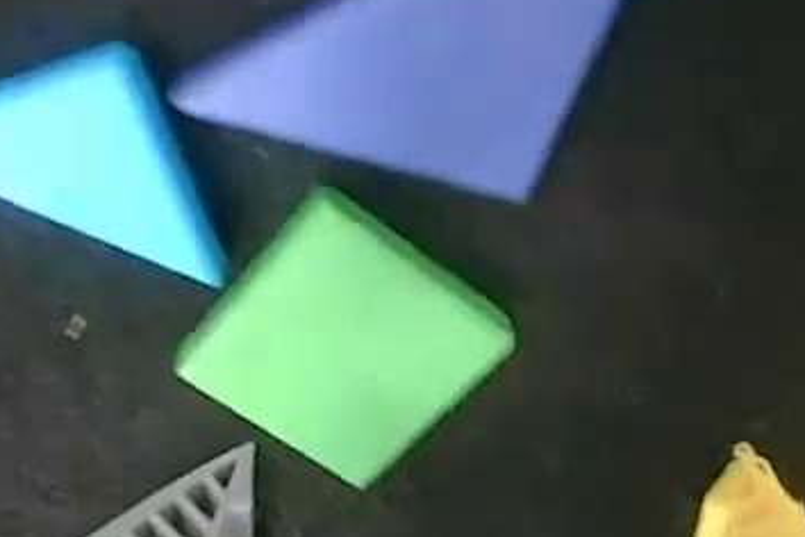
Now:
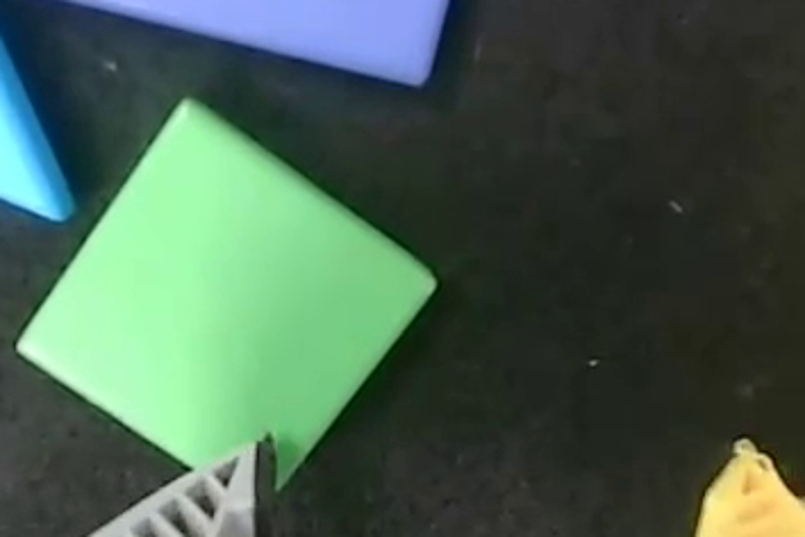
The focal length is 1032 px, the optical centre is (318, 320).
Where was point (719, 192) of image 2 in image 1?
[755, 282]
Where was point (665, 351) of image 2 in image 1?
[689, 389]
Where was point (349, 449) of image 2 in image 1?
[427, 440]
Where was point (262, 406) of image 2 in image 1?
[365, 416]
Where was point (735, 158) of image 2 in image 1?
[773, 259]
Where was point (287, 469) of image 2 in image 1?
[382, 467]
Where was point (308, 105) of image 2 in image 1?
[426, 199]
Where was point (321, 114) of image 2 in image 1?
[436, 206]
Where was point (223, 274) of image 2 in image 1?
[348, 335]
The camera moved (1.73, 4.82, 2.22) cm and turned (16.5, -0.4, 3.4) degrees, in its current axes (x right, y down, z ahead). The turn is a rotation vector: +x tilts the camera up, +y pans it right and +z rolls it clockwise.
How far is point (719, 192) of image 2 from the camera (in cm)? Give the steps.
Same point in image 1: (755, 282)
Lens distortion: small
Corrected for the turn = (755, 282) rotated by (-16.5, 0.4, -3.4) degrees = (782, 557)
Parallax in y = 557 − 192 = 365 px
Pixels from centre = 557 − 320 = 237 px
Depth = (focal length × move down − pixels from centre × move ahead) / parallax = (1032 × 4.82 − 237 × 2.22) / 365 = (4974.24 − 526.14) / 365 = 4448.1 / 365 = 12.2 cm
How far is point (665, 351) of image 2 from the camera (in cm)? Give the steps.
Same point in image 1: (689, 389)
Lens distortion: small
Corrected for the turn = (689, 389) rotated by (-16.5, 0.4, -3.4) degrees = (733, 678)
Parallax in y = 678 − 351 = 327 px
Pixels from centre = 678 − 320 = 358 px
Depth = (focal length × move down − pixels from centre × move ahead) / parallax = (1032 × 4.82 − 358 × 2.22) / 327 = (4974.24 − 794.76) / 327 = 4179.48 / 327 = 12.8 cm
